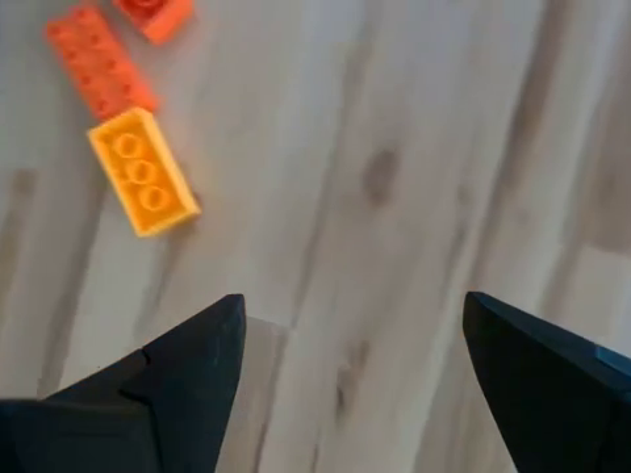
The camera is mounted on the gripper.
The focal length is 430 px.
How wide is the yellow-orange block seen at 128,139 where the fingers would close on it? 3.7cm.
What's the physical length of the yellow-orange block seen at 128,139? 6.7cm.
Please report the distance between the lens and the orange block seen at 107,78. 24.1cm.
